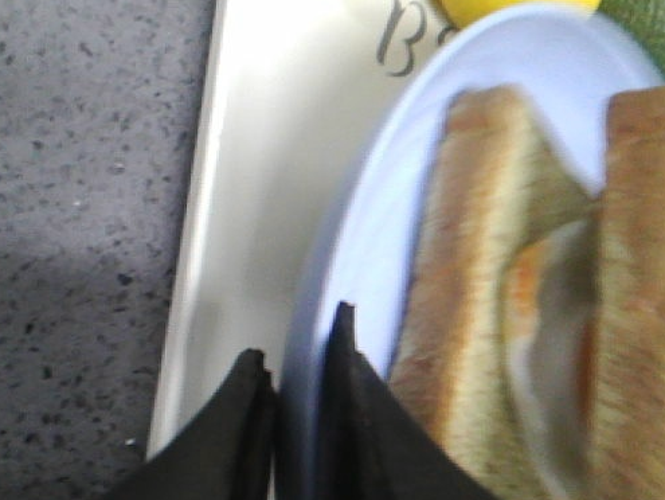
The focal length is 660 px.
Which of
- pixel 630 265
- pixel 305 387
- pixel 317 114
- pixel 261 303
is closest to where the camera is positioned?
pixel 305 387

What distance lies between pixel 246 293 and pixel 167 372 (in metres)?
0.04

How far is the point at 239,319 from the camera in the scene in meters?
0.17

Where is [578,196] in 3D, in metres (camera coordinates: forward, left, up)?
(0.193, -0.071, 0.015)

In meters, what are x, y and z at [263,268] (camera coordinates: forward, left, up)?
(0.178, 0.019, -0.005)

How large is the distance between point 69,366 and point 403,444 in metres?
0.09

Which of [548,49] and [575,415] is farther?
[548,49]

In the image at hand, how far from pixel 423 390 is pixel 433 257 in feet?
0.11

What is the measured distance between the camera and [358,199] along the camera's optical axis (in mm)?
133

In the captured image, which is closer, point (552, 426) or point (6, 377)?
point (6, 377)

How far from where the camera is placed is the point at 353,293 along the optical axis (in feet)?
0.53

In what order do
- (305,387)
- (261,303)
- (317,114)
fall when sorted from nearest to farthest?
(305,387)
(261,303)
(317,114)

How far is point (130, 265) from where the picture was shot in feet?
0.51

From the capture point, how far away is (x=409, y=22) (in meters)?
0.23

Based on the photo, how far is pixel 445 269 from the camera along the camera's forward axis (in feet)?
0.54

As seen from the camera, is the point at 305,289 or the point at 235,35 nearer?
the point at 305,289

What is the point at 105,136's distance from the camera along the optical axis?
0.15 meters

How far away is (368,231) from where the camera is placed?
0.541ft

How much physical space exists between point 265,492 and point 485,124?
11.3 cm

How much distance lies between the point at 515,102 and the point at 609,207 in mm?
39

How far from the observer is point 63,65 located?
15.0 centimetres

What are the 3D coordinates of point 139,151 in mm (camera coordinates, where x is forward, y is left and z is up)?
(159, 47, 24)
